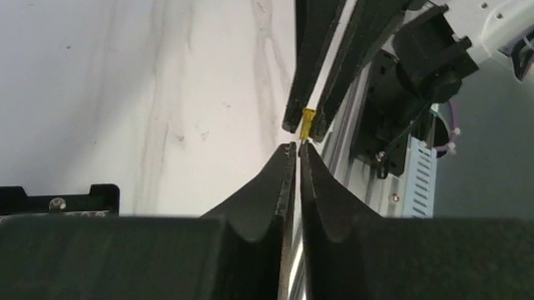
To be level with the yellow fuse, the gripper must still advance 0.4 inches.
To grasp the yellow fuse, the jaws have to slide right.
